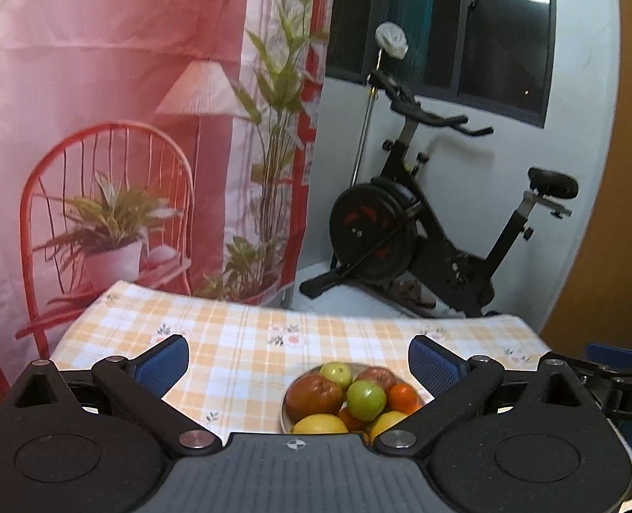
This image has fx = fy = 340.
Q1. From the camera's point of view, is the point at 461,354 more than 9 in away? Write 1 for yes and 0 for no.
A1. 1

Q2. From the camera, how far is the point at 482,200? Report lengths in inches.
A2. 56.5 in

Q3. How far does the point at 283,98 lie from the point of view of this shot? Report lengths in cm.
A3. 88.5 cm

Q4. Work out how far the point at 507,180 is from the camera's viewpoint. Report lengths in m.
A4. 1.328 m

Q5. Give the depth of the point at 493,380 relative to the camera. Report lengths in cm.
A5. 8.1 cm

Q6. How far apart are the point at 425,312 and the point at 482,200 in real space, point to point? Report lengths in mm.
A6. 588 mm

